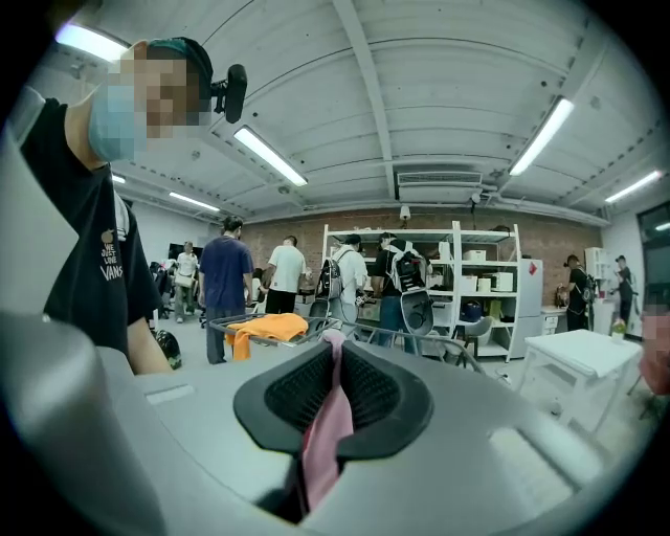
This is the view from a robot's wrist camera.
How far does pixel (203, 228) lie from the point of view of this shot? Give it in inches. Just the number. 162.8
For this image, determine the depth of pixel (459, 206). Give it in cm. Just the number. 228.9
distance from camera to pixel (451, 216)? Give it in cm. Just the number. 241.6
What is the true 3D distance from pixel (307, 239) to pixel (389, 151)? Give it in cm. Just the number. 240.5
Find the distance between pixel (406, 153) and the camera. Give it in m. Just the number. 1.824
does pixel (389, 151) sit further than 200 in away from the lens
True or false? False
